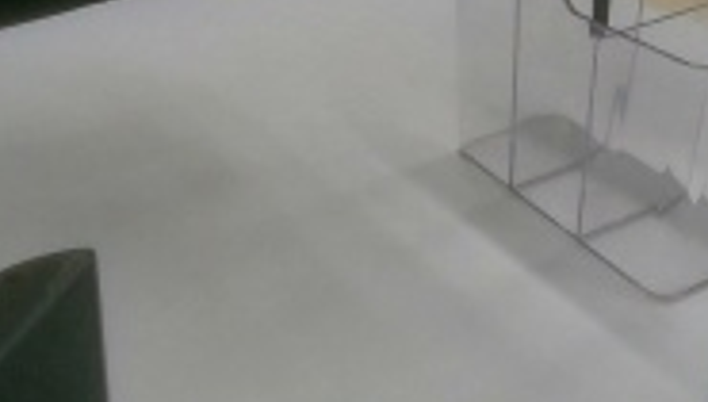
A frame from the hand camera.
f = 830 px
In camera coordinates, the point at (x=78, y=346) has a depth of 0.087 m.
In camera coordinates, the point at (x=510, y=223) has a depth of 0.321 m.
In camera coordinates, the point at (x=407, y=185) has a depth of 0.348 m.
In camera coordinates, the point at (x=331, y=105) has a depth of 0.412 m.
